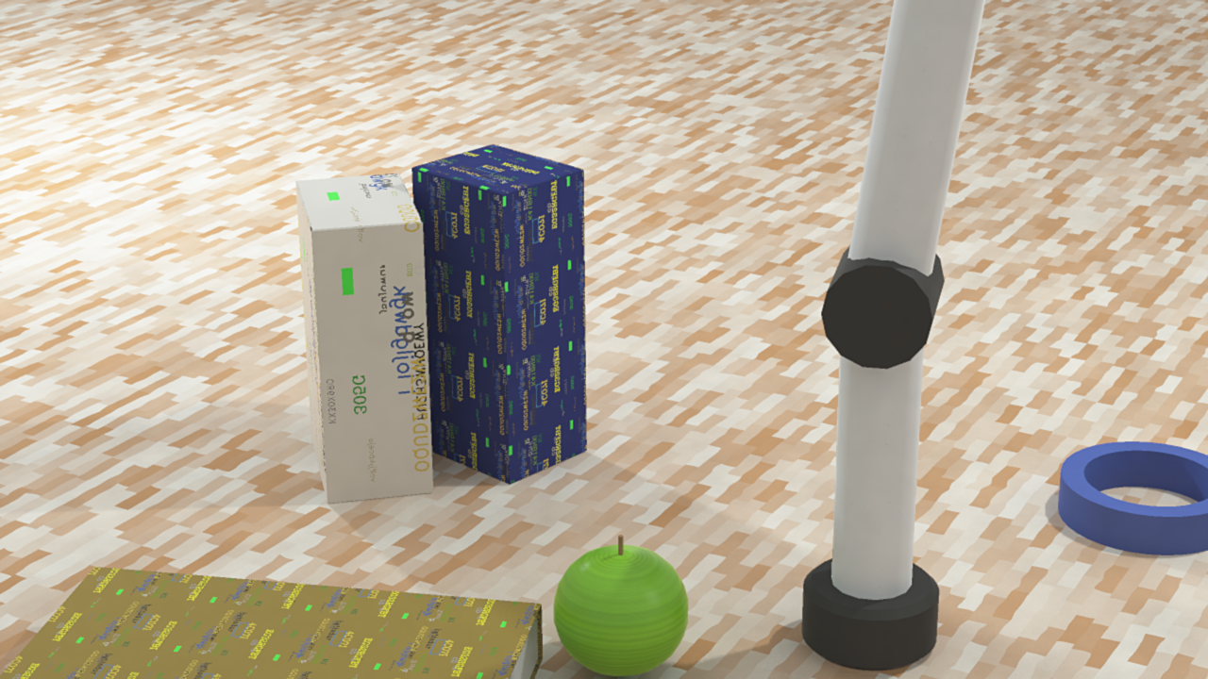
At what distance from the camera does the box at [504, 309] appear?
A) 1.2 m
B) 0.8 m
Answer: A
When you look at this picture and think about how far things are from the camera, which would you say is nearer, pixel [1046, 500] or pixel [591, 560]?
A) pixel [1046, 500]
B) pixel [591, 560]
Answer: B
Checking: how far is pixel [483, 540] from my camera right now?
A) 2.0 m
B) 3.4 m
C) 1.2 m
Answer: C
Is it the case that pixel [590, 274] lies farther from the camera than pixel [548, 308]?
A) No
B) Yes
Answer: B
